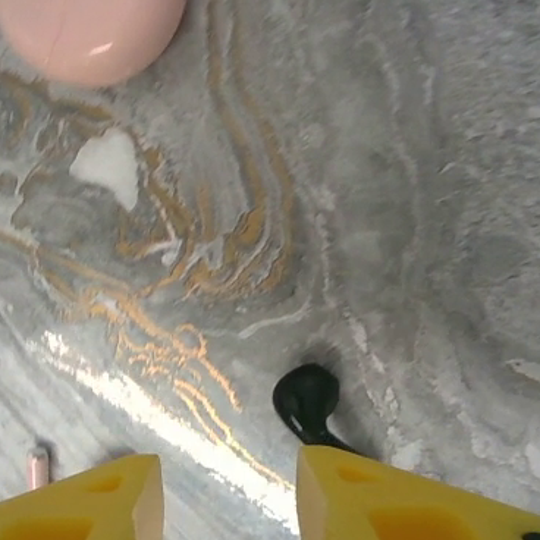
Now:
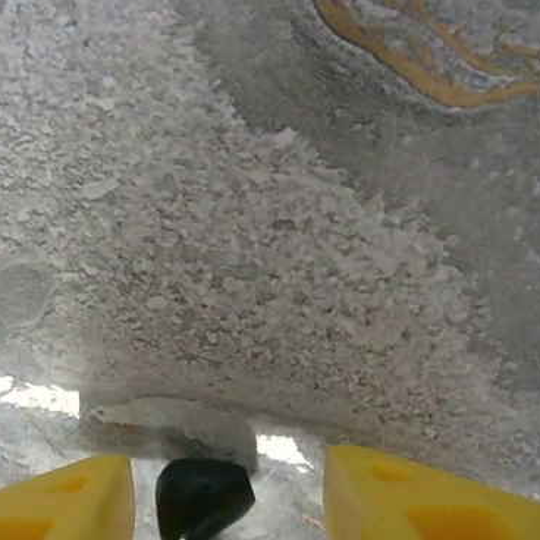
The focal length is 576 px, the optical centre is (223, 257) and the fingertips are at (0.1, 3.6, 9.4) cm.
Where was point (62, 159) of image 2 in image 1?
out of view
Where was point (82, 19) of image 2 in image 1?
out of view
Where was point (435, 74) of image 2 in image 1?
out of view
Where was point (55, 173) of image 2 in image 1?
out of view
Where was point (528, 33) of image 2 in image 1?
out of view
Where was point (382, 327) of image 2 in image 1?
out of view
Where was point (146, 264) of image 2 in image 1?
out of view
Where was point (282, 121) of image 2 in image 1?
out of view
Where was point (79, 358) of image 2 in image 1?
[520, 317]
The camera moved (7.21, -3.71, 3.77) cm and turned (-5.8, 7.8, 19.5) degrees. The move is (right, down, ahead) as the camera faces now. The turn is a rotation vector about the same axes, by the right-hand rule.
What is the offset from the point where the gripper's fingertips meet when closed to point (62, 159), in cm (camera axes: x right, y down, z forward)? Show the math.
In image 1: out of view, so can't triangulate
Depth ≈ 8.9 cm
Right of the camera = (x - centre x) × depth / focal length = (62 - 223) × 8.9 / 576 = -2.5 cm
Down from the camera = (y - centre y) × depth / focal length = (159 - 257) × 8.9 / 576 = -1.5 cm
Offset = (right, down, depth) - fingertips = (-2.5, -1.5, 8.9) - (0.1, 3.6, 9.4) = (-2.6, -5.1, -0.5) cm
Would closing now pinch that exact spot? no
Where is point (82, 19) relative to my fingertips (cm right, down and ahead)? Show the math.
In image 1: out of view, so can't triangulate
Depth ≈ 8.3 cm
Right of the camera = (x - centre x) × depth / focal length = (82 - 223) × 8.3 / 576 = -2.0 cm
Down from the camera = (y - centre y) × depth / focal length = (19 - 257) × 8.3 / 576 = -3.4 cm
Offset = (right, down, depth) - fingertips = (-2.0, -3.4, 8.3) - (0.1, 3.6, 9.4) = (-2.1, -7.0, -1.1) cm
Would closing now pinch that exact spot? no
